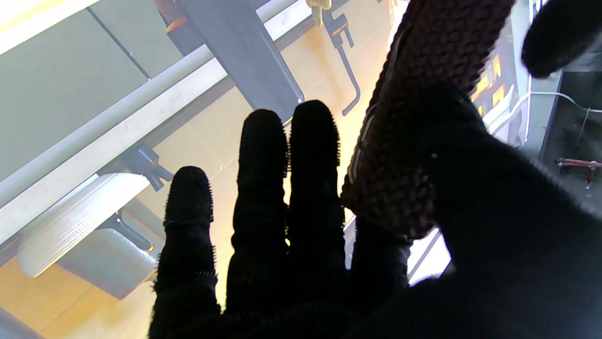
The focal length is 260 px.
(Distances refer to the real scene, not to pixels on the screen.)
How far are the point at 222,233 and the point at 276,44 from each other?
28.9cm

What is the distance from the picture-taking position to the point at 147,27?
293 millimetres

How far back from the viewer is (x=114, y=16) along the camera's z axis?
27.6cm

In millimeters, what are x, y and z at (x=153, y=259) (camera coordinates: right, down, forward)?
(-193, 118, 334)

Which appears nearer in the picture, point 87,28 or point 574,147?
point 87,28

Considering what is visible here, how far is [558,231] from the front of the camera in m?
0.046

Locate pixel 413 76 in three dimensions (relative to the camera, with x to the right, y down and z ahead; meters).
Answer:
(0.041, -0.034, 0.094)

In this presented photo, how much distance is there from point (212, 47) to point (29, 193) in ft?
0.839

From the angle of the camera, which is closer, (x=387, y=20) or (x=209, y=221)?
(x=209, y=221)

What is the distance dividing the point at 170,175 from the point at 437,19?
32.7 cm

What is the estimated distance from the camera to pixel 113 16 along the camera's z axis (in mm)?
275

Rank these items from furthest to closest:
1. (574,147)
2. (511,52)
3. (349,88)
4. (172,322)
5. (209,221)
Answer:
(574,147)
(511,52)
(349,88)
(209,221)
(172,322)

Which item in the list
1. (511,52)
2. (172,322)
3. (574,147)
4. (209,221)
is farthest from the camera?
(574,147)

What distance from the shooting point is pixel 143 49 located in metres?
0.294

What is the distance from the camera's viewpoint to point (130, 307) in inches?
12.91

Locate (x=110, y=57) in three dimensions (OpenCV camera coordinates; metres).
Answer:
(-0.209, -0.123, 0.279)

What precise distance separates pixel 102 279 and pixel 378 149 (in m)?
0.370

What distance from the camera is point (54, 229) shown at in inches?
10.83

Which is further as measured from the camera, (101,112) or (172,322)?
(101,112)

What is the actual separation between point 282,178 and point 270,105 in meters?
0.301

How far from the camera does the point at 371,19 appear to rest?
47.3 centimetres

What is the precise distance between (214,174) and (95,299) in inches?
7.99

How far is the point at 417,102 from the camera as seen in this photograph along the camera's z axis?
0.090 metres
